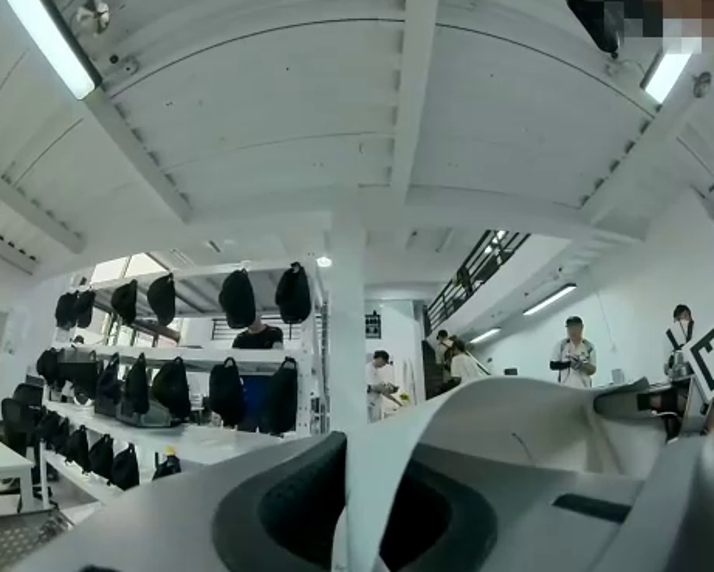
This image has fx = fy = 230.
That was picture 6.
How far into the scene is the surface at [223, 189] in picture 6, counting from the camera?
5.9 feet.

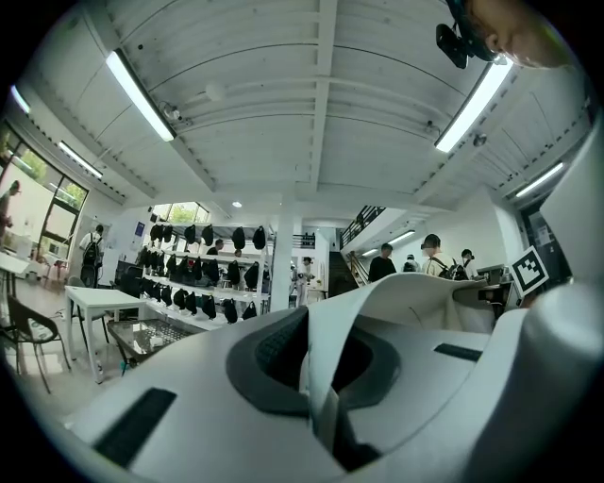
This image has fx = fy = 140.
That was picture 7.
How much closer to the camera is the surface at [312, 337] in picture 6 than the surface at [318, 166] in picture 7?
3.0 feet.

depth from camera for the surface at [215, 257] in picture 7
4.9 feet.

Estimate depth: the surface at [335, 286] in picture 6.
5.0 feet.

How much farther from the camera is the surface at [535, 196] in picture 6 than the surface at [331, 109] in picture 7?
2.4 feet.

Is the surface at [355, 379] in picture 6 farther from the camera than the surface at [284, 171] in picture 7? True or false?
False.

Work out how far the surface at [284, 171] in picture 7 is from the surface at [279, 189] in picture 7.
1.1 feet.

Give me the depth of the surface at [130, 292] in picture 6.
3.1 feet.

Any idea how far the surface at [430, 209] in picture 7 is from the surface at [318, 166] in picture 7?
8.3 feet.

